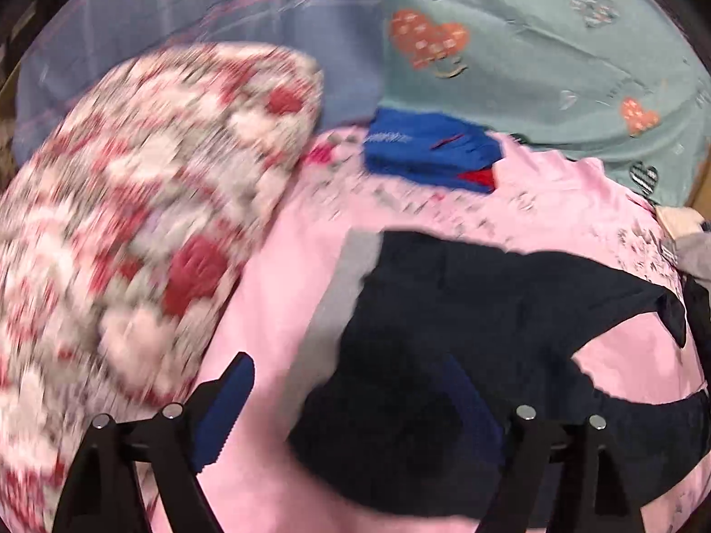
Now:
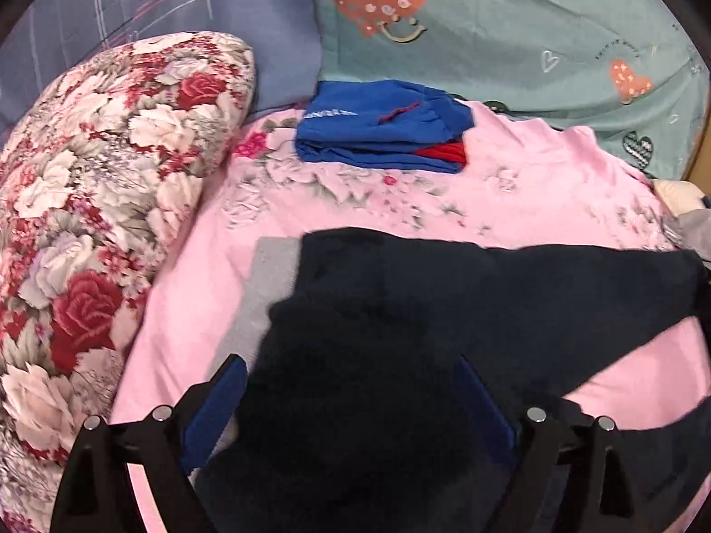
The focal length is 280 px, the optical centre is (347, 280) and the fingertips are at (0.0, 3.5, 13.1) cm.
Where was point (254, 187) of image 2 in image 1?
[332, 190]
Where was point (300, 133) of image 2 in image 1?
[369, 150]
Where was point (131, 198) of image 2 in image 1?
[240, 182]
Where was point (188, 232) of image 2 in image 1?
[273, 220]
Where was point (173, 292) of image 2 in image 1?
[265, 266]
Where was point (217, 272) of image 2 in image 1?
[309, 252]
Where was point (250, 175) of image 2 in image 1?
[326, 179]
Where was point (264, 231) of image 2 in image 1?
[349, 225]
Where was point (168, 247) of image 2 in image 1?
[261, 229]
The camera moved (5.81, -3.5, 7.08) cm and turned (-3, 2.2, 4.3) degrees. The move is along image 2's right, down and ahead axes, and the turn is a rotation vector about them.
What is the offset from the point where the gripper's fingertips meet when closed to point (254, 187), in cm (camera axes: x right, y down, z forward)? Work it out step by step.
Same point in image 1: (332, 190)
Lens distortion: too large to triangulate
Estimated depth: about 28.9 cm
Right of the camera: about -10.4 cm
Down from the camera: about -10.3 cm
Offset = (right, down, depth) - fingertips = (-10.4, -10.3, 28.9) - (0.0, 3.5, 13.1) = (-10.4, -13.8, 15.8) cm
Would the fingertips close on that exact spot? no
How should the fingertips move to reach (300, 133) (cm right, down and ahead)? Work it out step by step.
Same point in image 1: (369, 150)
Lens distortion: too large to triangulate
Estimated depth: about 28.2 cm
Right of the camera: about -5.4 cm
Down from the camera: about -16.6 cm
Offset = (right, down, depth) - fingertips = (-5.4, -16.6, 28.2) - (0.0, 3.5, 13.1) = (-5.4, -20.1, 15.1) cm
Would the fingertips close on that exact spot? no
